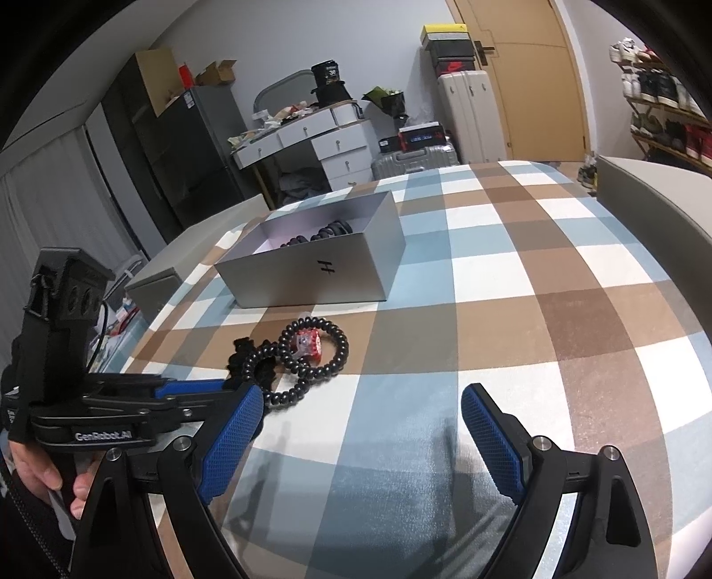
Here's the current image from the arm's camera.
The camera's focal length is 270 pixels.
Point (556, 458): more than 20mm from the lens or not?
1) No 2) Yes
2)
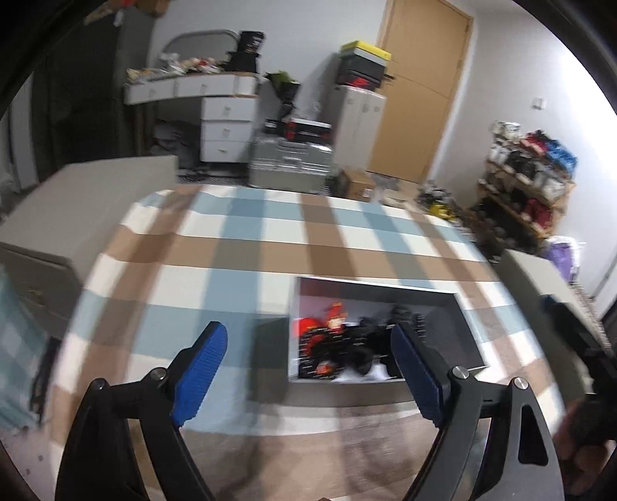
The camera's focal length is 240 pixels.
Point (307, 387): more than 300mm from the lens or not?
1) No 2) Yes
1)
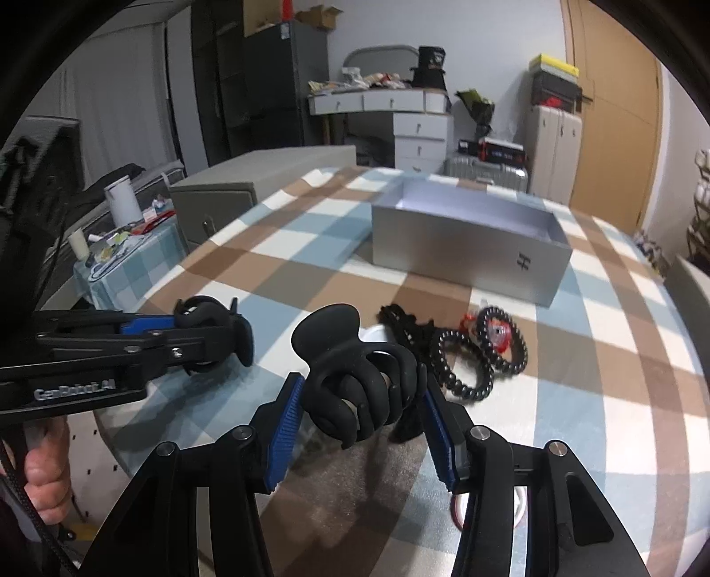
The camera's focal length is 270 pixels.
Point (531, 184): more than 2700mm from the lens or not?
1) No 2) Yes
1)
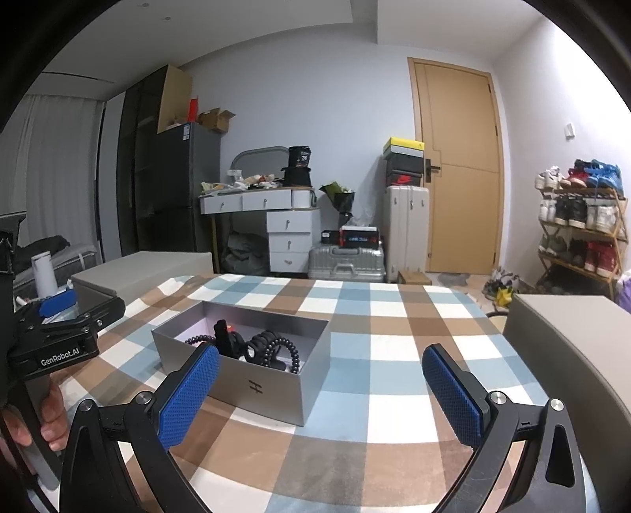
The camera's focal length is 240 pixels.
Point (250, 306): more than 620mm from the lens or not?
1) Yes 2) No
2)
